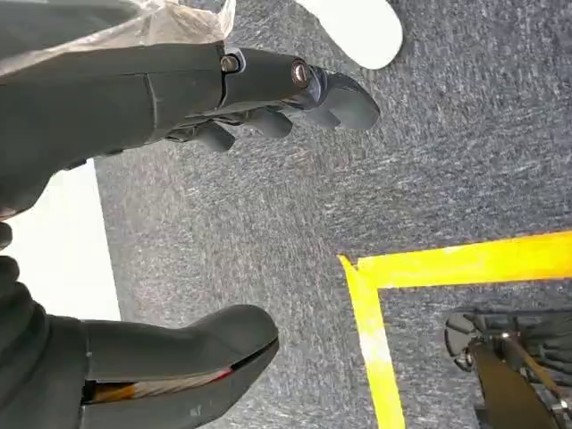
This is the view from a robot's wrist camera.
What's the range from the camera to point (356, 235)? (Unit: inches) About 27.9 in
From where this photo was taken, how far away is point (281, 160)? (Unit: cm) About 81.5 cm
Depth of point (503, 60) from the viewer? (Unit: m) About 0.518 m
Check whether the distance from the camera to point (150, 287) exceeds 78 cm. Yes
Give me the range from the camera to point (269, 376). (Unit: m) About 0.918 m
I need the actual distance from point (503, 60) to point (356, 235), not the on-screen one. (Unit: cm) About 35.2 cm
